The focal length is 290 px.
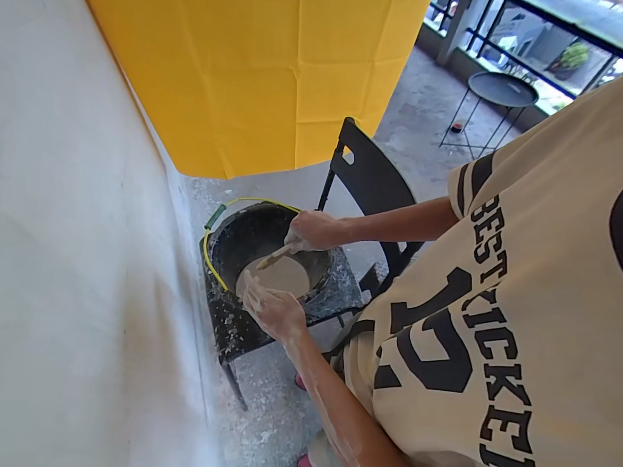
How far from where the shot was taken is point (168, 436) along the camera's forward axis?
694 mm

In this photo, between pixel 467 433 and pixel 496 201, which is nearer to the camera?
pixel 467 433

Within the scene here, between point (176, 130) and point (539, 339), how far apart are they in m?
1.323

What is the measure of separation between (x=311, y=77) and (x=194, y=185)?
1.036 m

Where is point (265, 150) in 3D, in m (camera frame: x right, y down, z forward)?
(-0.218, -0.393, 1.355)

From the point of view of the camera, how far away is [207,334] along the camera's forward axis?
133.3 centimetres

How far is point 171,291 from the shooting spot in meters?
1.072

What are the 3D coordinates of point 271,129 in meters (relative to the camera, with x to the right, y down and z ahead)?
(-0.179, -0.467, 1.282)

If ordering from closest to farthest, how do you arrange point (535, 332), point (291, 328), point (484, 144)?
point (535, 332) → point (291, 328) → point (484, 144)

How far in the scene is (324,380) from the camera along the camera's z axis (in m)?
0.406

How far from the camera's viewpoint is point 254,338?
2.356 feet

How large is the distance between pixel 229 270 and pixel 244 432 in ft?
2.598

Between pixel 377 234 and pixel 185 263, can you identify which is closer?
pixel 377 234

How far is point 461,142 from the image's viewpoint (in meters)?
2.124

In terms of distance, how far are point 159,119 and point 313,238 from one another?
985mm

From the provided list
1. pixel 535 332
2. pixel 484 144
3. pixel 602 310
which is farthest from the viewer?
pixel 484 144

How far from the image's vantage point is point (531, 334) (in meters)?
0.183

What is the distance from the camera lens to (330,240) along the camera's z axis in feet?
1.670

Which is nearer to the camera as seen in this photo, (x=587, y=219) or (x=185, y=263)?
(x=587, y=219)

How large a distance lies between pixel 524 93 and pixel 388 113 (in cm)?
85.7

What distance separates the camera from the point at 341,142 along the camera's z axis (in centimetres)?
78.6

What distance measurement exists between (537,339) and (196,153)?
133.6cm

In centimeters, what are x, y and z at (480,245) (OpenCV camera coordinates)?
(15.8, 1.2, 26.8)
